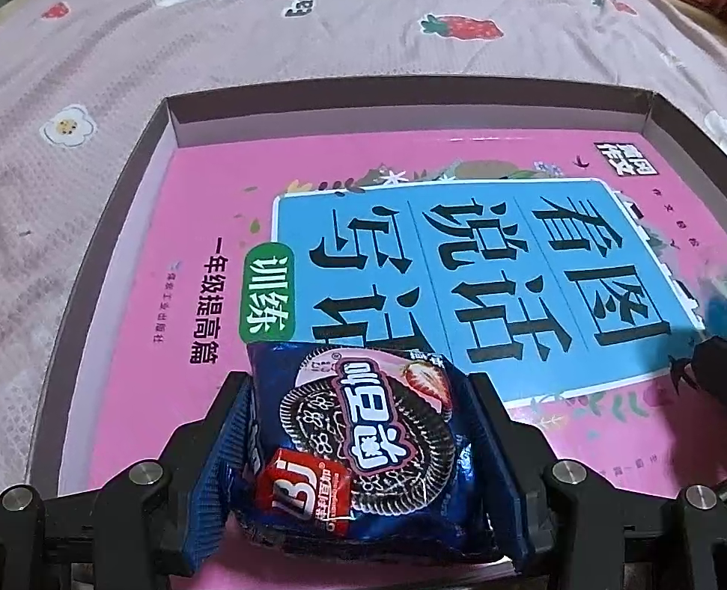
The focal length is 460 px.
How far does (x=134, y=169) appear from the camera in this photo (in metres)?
0.181

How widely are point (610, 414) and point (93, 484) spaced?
0.165 metres

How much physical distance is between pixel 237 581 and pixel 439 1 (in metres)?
0.468

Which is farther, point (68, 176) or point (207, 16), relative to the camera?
point (207, 16)

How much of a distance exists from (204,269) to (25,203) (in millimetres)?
124

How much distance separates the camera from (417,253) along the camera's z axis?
18.1 centimetres

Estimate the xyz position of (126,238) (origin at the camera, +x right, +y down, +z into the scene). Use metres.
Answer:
(-0.097, -0.022, 0.170)

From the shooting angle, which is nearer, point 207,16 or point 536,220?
point 536,220

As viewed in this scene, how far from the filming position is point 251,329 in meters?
0.160

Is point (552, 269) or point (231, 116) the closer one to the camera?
point (552, 269)

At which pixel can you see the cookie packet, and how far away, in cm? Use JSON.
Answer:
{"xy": [362, 454], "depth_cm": 8.9}

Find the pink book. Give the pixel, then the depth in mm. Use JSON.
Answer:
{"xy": [443, 229], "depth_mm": 189}

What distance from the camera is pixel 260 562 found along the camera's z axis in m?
0.107

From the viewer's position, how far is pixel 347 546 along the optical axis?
82 mm

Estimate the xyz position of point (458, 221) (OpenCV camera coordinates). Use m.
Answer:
(0.041, -0.031, 0.193)

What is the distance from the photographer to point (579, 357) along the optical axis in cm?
14.9

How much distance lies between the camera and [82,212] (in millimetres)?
197

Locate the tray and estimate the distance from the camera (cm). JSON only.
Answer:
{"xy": [110, 229], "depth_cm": 15.9}

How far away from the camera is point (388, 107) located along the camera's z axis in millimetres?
234

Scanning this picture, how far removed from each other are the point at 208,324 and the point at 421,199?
0.349 feet
